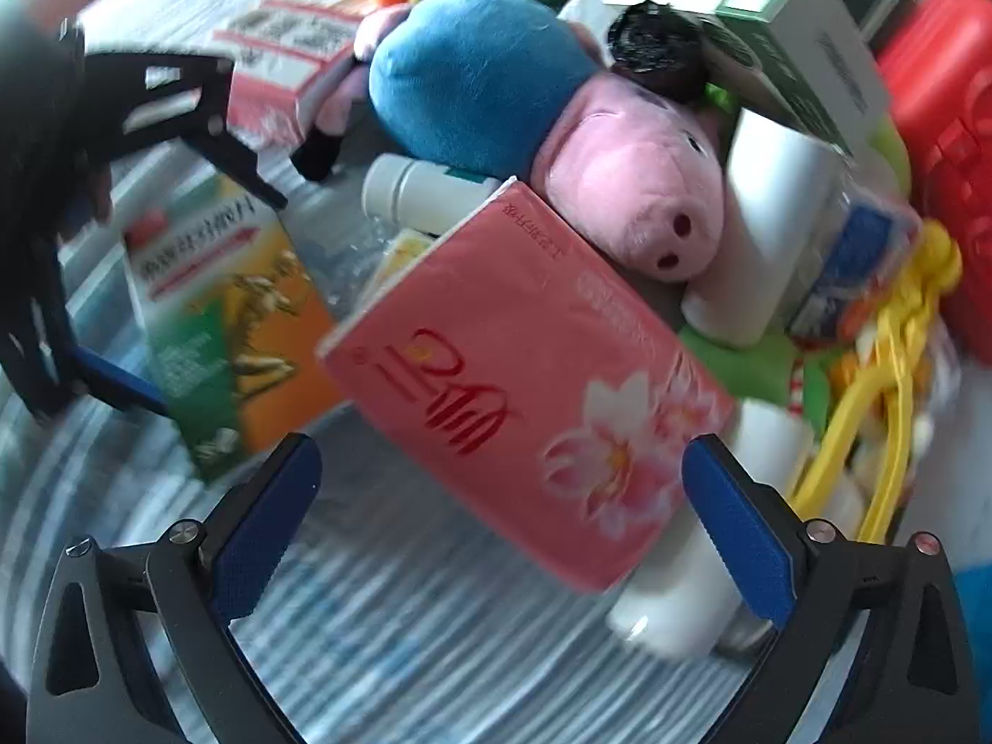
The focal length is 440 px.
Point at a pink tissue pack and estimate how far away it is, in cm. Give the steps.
Pixel: (509, 357)
Edges: (446, 486), (637, 295)
Span in pixels = √((637 − 446)² + (486 − 295)²) = 270 px
Real span ≈ 8.3 cm
Distance = focal length × real span ÷ span in pixels = 440 × 8.3 ÷ 270 = 13.5 cm
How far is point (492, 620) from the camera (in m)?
0.147
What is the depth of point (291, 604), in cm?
13.6
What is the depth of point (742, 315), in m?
0.182
